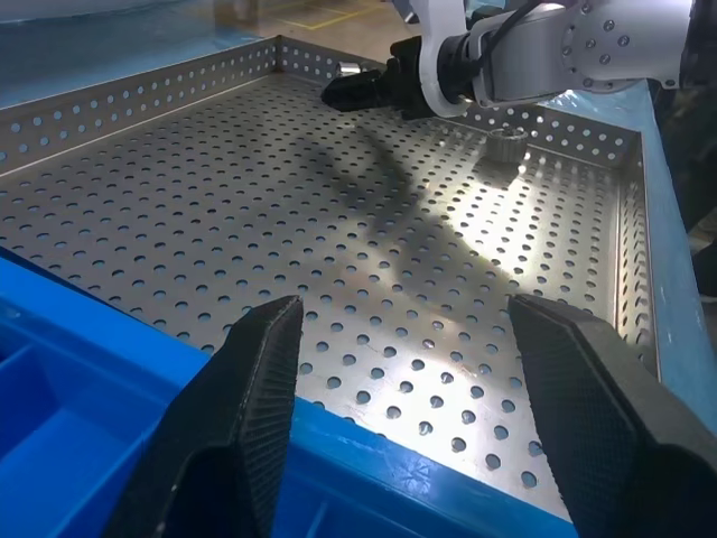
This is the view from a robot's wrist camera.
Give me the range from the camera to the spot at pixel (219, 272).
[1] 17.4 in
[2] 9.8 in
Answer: [2]
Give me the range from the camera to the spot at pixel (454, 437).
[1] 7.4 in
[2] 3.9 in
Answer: [1]
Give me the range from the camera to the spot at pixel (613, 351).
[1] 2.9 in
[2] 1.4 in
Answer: [1]
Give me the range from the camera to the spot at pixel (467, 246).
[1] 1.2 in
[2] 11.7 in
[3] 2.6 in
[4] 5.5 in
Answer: [2]
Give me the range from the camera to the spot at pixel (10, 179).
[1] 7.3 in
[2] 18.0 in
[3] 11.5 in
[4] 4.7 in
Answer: [3]
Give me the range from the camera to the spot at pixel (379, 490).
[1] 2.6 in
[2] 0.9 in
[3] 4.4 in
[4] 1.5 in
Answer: [3]
